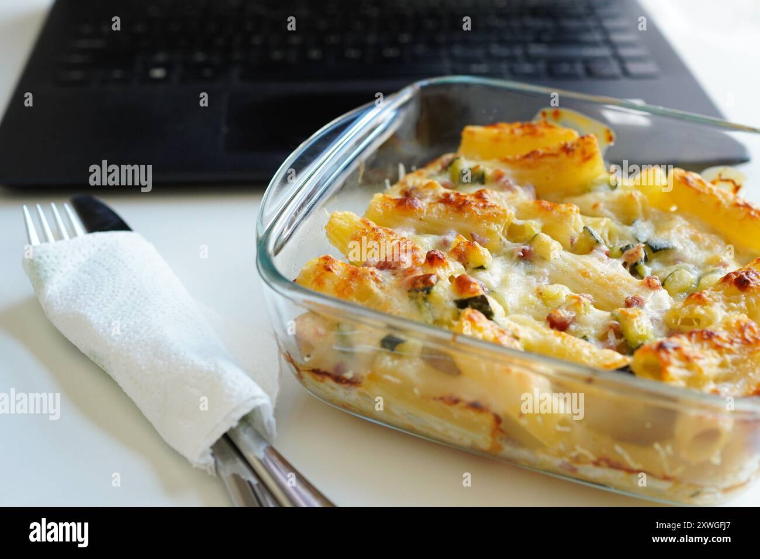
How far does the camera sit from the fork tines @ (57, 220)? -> 62.1 centimetres.
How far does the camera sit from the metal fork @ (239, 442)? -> 50.9 centimetres.
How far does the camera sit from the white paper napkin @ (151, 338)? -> 54.0 centimetres.
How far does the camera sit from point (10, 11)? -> 89.9 centimetres.
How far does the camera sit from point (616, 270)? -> 54.5 centimetres.
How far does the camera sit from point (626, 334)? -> 50.7 centimetres.
